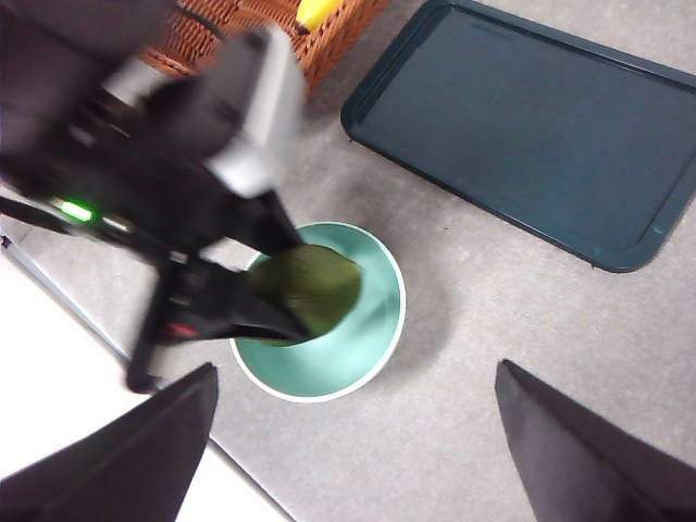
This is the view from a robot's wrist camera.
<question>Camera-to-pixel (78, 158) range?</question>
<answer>It's about 163 millimetres away.</answer>
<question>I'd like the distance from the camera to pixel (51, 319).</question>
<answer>Estimated at 433 millimetres.</answer>
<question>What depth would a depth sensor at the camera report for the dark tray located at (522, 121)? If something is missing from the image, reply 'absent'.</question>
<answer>The dark tray located at (522, 121) sits about 386 millimetres away.</answer>
